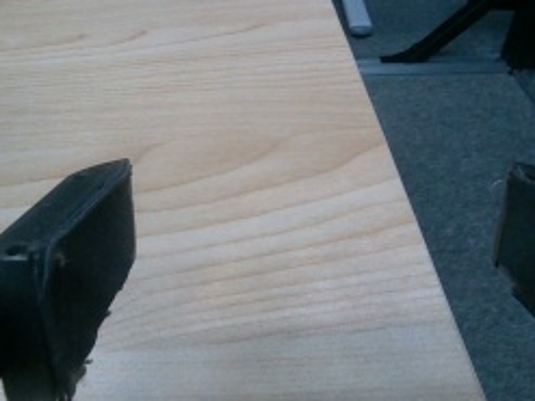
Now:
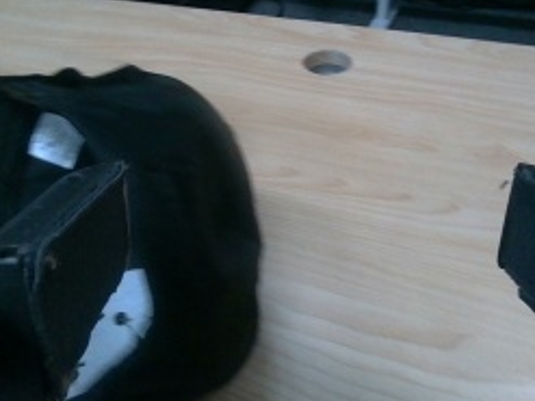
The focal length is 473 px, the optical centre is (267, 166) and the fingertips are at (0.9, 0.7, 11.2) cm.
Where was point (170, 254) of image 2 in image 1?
out of view
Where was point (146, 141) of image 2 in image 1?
out of view
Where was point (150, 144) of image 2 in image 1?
out of view
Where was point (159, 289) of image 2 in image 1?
out of view
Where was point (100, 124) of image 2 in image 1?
out of view
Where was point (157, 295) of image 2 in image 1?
out of view
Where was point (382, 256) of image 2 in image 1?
[43, 99]
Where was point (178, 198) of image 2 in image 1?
out of view
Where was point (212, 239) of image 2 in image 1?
out of view
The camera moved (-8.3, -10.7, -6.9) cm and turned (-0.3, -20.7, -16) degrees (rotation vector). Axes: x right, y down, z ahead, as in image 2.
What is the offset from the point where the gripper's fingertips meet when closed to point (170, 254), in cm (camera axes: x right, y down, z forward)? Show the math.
Same point in image 1: out of view, so can't triangulate
Depth ≈ 15.6 cm
Right of the camera = (x − centre x) × depth ÷ focal length = (170 − 267) × 15.6 ÷ 473 = -3.2 cm
Down from the camera = (y − centre y) × depth ÷ focal length = (254 − 166) × 15.6 ÷ 473 = 2.9 cm
Offset = (right, down, depth) − fingertips = (-3.2, 2.9, 15.6) − (0.9, 0.7, 11.2) = (-4.1, 2.2, 4.4) cm
Between the fingers? no
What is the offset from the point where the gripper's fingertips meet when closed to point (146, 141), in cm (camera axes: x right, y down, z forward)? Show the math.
Same point in image 1: out of view, so can't triangulate
Depth ≈ 16.6 cm
Right of the camera = (x − centre x) × depth ÷ focal length = (146 − 267) × 16.6 ÷ 473 = -4.2 cm
Down from the camera = (y − centre y) × depth ÷ focal length = (141 − 166) × 16.6 ÷ 473 = -0.9 cm
Offset = (right, down, depth) − fingertips = (-4.2, -0.9, 16.6) − (0.9, 0.7, 11.2) = (-5.1, -1.6, 5.4) cm
Between the fingers? no
